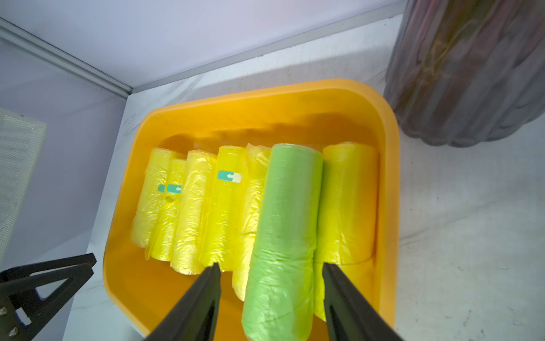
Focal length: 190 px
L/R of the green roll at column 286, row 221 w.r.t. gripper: right
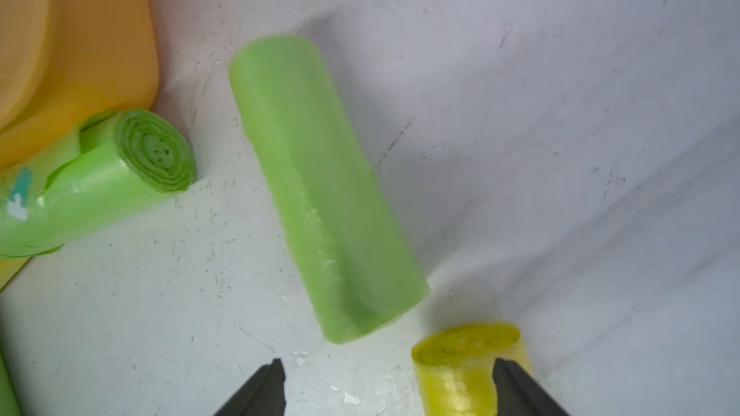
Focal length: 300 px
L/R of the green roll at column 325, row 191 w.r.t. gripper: left
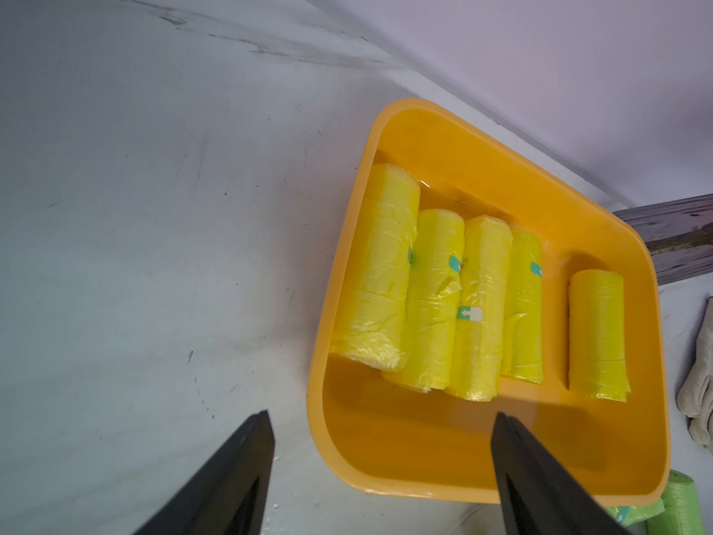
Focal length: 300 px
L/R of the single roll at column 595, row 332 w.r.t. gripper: right
